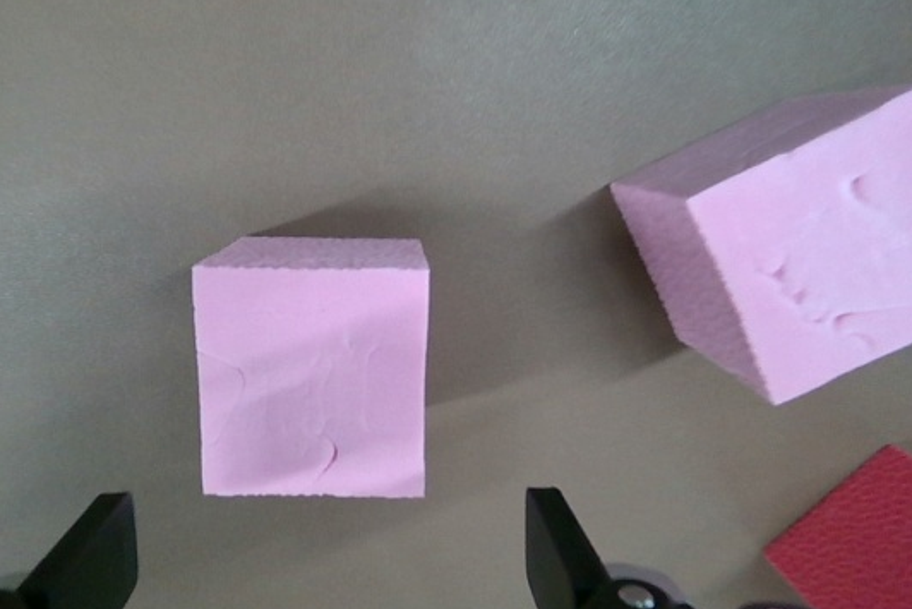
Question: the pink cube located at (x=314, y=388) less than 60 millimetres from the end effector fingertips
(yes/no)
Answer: Yes.

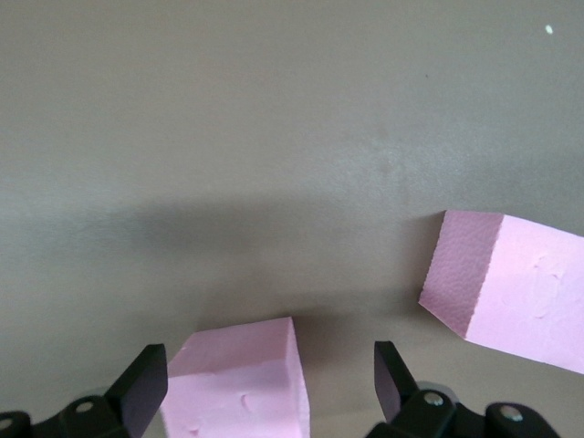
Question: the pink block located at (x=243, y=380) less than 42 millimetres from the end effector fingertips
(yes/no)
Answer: Yes.

